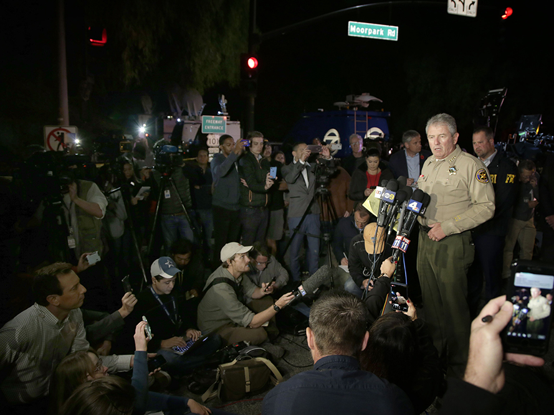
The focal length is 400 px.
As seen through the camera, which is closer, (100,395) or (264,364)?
(100,395)

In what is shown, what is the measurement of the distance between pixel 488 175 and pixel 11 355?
350 centimetres

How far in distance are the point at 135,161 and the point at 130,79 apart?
19.5 ft

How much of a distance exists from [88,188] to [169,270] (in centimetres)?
156

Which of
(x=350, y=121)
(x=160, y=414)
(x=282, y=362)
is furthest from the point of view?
(x=350, y=121)

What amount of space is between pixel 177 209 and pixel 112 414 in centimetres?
373

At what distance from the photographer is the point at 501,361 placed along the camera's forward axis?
3.40ft

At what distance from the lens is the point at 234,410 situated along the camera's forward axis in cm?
305

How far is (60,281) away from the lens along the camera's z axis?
2.81 metres

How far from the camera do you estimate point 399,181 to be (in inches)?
121

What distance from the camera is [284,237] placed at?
6.49m

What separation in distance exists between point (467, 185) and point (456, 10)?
336 inches

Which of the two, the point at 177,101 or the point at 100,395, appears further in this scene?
the point at 177,101

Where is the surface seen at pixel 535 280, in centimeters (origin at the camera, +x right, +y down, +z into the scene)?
(93, 26, 141)

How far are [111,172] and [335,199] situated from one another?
3.29 meters

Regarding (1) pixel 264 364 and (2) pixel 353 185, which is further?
(2) pixel 353 185

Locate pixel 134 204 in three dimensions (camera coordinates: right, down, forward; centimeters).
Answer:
(-189, -4, 535)

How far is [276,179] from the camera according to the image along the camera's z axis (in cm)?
586

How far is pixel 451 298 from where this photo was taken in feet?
10.2

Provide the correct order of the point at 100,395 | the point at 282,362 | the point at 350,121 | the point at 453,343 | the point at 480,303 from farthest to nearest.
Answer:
the point at 350,121 → the point at 480,303 → the point at 282,362 → the point at 453,343 → the point at 100,395

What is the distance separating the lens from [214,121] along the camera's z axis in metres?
8.10

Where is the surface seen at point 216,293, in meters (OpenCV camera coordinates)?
(-0.57, 0.82, 3.81)

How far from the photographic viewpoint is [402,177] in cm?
308
